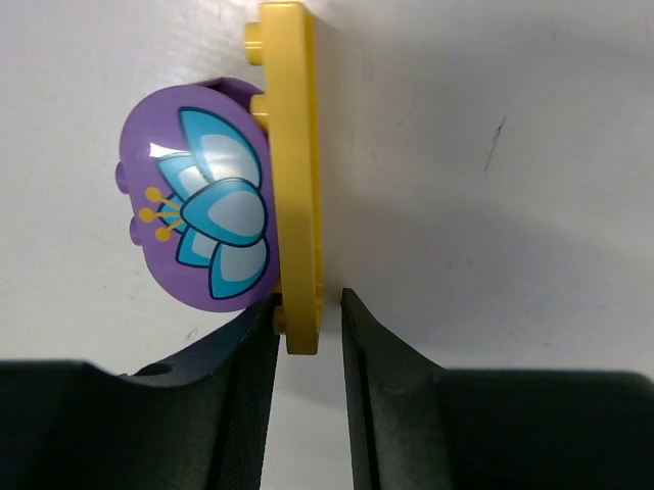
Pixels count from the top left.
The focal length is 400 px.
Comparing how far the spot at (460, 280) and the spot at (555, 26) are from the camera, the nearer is the spot at (555, 26).
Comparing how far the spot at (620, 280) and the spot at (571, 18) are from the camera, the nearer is the spot at (571, 18).
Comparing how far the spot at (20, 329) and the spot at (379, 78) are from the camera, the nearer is the spot at (379, 78).
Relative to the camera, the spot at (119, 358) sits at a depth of 17.2 cm.
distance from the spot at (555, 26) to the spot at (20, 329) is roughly 22.4 cm
